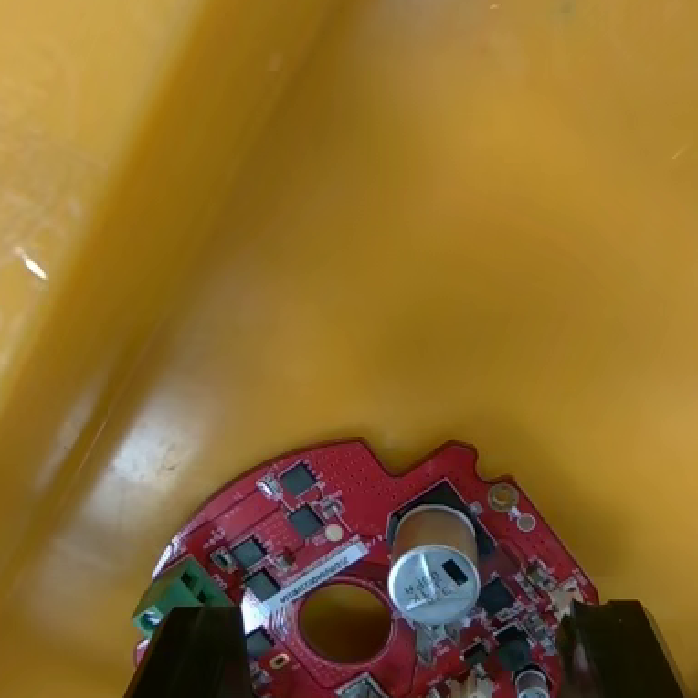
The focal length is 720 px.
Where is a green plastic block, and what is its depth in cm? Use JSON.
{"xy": [183, 583], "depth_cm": 13.8}
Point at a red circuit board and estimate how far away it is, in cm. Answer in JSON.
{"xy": [351, 501], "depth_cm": 14.0}
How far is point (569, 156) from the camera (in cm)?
12.4
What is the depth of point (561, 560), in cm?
14.1
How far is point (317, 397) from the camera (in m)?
0.137
